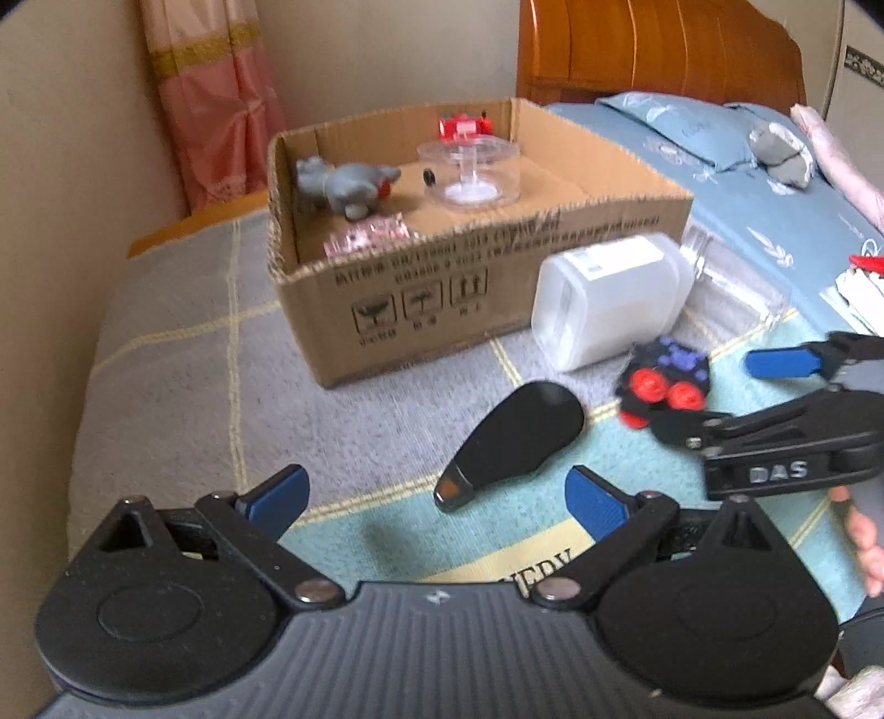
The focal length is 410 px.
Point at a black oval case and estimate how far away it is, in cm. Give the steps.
Location: (514, 436)
Opposite edges: (481, 420), (525, 475)
Apparent span = √((525 - 481)² + (475 - 420)²) = 70 px
True span ≈ 3.3 cm
Depth = focal length × true span / apparent span = 410 × 3.3 / 70 = 19.3 cm
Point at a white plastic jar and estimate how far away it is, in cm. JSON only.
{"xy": [607, 301], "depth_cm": 18.3}
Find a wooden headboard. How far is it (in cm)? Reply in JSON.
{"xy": [651, 50], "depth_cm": 86.2}
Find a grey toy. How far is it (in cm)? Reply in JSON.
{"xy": [342, 186], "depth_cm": 26.2}
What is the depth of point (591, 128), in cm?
81.6
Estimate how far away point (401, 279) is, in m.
0.181
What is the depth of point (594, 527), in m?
0.114
